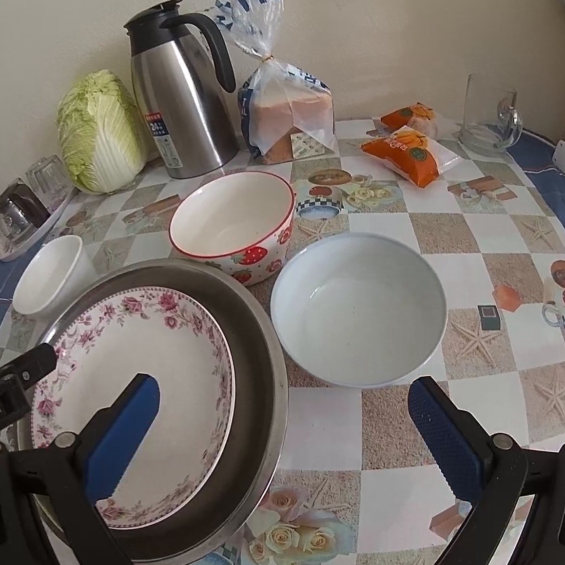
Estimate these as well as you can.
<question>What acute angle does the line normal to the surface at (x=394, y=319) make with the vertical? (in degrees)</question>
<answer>33</answer>
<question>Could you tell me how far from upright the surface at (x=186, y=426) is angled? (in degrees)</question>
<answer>86</answer>
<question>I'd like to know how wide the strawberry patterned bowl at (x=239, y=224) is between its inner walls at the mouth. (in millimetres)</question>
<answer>109</answer>
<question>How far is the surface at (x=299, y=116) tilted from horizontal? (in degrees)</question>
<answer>87</answer>
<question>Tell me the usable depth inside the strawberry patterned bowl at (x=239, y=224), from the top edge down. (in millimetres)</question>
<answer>57</answer>
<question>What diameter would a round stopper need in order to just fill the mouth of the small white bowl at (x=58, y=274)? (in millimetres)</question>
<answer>108</answer>
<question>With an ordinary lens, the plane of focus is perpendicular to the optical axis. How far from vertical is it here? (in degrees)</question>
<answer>52</answer>
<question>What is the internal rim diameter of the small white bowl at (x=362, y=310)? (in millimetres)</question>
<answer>105</answer>
